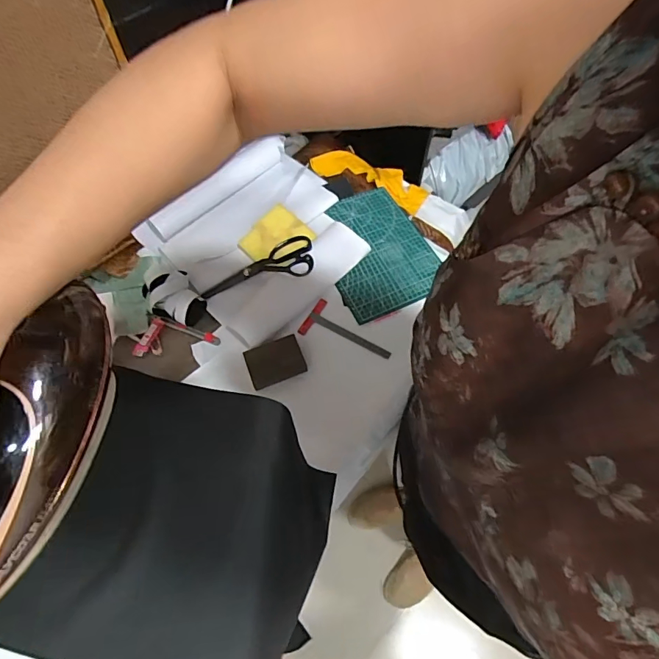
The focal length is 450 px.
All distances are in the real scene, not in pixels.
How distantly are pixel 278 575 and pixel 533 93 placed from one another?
394 mm

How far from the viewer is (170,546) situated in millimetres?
341

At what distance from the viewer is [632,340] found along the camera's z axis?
0.515ft

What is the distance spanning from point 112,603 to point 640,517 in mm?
333

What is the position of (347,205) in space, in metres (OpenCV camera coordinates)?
(0.039, -0.265, 0.956)

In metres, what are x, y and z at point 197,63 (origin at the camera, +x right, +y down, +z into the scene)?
(-0.078, -0.157, 0.264)

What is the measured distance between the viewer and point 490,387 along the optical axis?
23.8 centimetres

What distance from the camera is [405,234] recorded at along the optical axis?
934 mm

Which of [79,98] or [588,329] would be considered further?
[79,98]

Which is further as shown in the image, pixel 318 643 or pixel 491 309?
pixel 318 643

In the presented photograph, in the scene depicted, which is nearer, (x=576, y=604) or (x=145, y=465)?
(x=576, y=604)

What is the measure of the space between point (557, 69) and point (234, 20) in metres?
0.20

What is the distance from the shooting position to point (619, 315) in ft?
0.56

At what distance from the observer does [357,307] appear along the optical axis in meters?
0.85

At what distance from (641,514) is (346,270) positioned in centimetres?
72.2

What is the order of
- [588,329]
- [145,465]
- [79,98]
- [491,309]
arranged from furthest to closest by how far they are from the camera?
[79,98]
[145,465]
[491,309]
[588,329]

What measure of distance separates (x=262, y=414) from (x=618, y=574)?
264 mm

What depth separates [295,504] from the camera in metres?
0.45

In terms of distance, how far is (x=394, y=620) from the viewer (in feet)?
3.93

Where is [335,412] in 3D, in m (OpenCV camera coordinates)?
(0.009, 0.139, 0.748)

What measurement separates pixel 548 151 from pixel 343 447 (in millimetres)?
592

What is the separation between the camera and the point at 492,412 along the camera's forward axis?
0.24m

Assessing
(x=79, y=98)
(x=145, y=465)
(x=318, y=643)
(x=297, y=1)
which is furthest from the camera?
(x=318, y=643)
